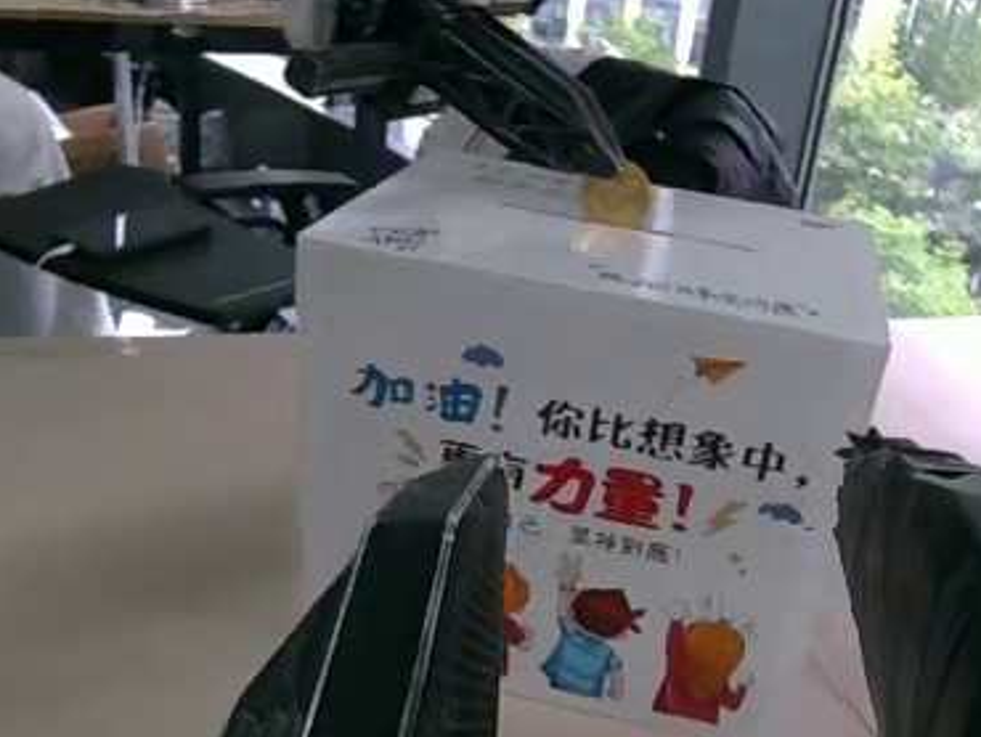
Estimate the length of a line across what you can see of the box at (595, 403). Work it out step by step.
Real span ≈ 16.1 cm
Opposite edges: (526, 697), (642, 206)
Apparent span = √((642 − 526)² + (697 − 206)²) = 505 px
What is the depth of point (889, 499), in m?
0.087
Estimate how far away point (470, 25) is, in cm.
33.9
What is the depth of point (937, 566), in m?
0.078
